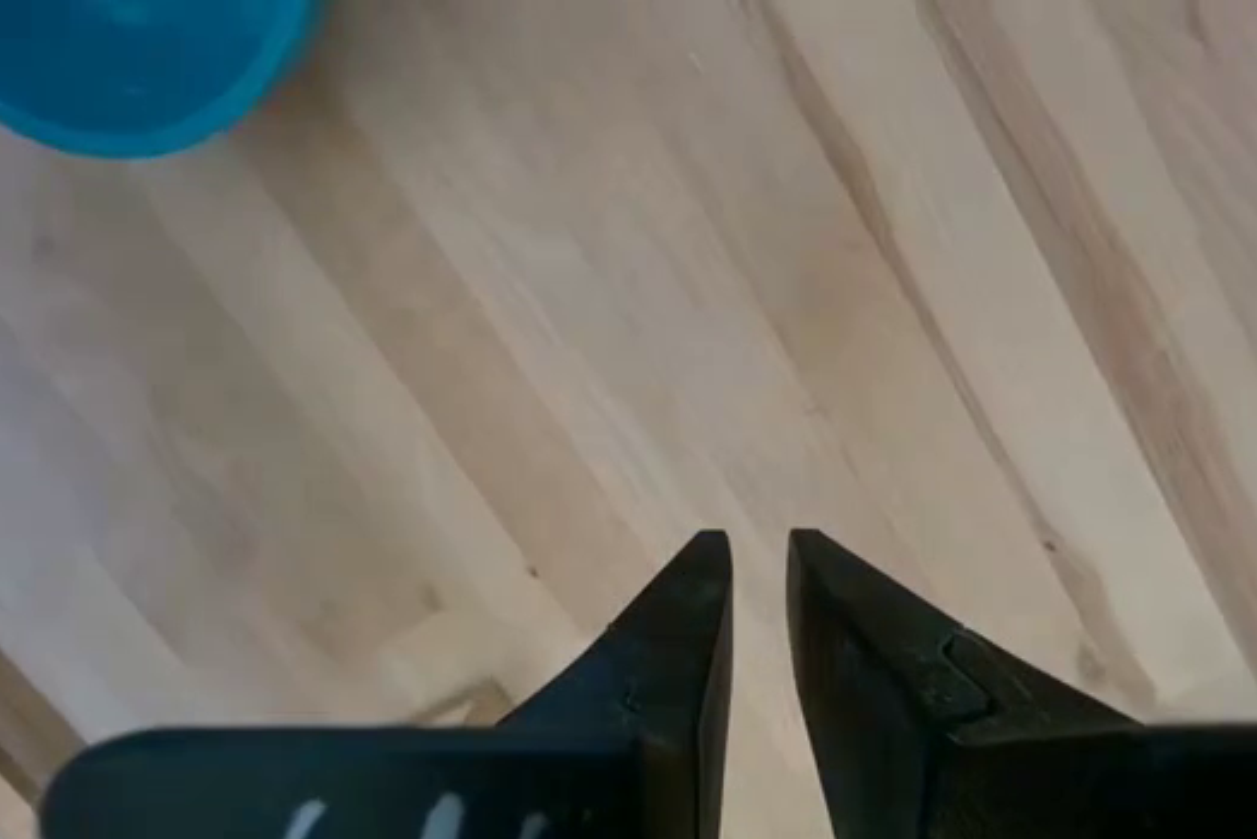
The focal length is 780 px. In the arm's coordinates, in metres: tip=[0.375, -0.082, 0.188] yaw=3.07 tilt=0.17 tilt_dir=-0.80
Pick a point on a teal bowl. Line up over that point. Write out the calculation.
Teal bowl: at (116, 75)
Where the gripper would land: (783, 373)
Offset right in the picture ≈ -0.222 m
Offset up in the picture ≈ 0.102 m
Picture right, in the arm's axes = (cos(yaw), sin(yaw)) = (cos(3.07), sin(3.07)) = (-0.997, 0.072)
Picture up, in the arm's axes = (-sin(yaw), cos(yaw)) = (-0.072, -0.997)
Move = offset right · picture right + offset up · picture up = -0.222 · (-0.997, 0.072) + 0.102 · (-0.072, -0.997) = (0.214, -0.118) m
Goal = tip + move = (0.375, -0.082) + (0.214, -0.118) = (0.589, -0.200) m
Length of the move = √(0.214² + (-0.118)²) = 0.244 m
Lined up before moving (within 0.02 m)? 0.244 ≥ 0.02, so no
